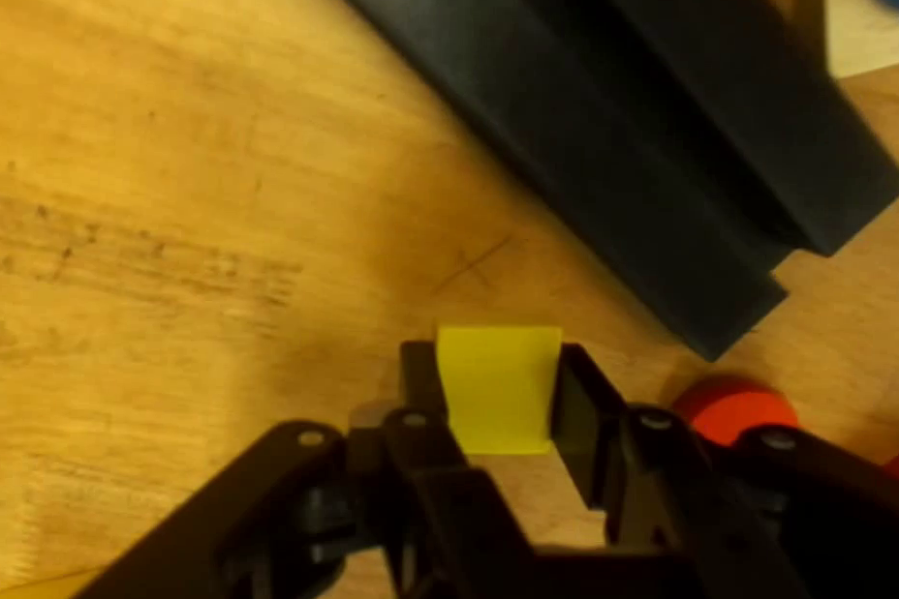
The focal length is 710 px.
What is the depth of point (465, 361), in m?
0.162
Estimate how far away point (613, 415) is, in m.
0.134
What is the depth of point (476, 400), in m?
0.164
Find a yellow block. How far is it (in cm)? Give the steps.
Location: (494, 359)
Opposite edges: (498, 327), (498, 454)
Size in the image = 454 - 327 = 127 px
Physical size ~ 3.0 cm
Distance = focal length * physical size / size in the image = 710 * 3.0 / 127 = 16.8 cm
